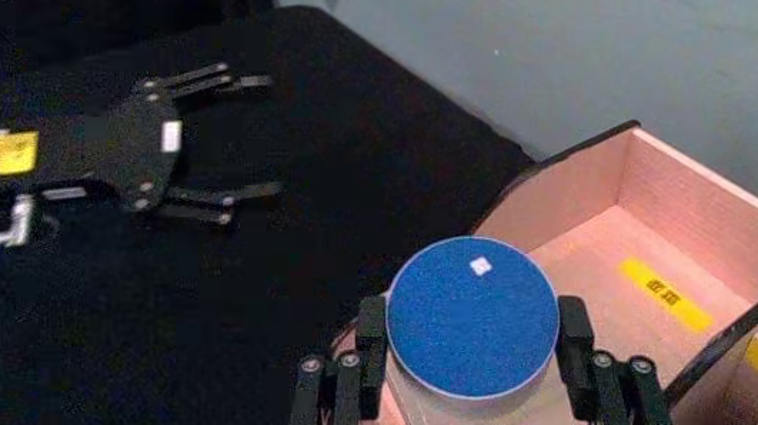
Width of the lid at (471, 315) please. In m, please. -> Approx. 0.046 m.
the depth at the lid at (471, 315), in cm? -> Approx. 15.1 cm.
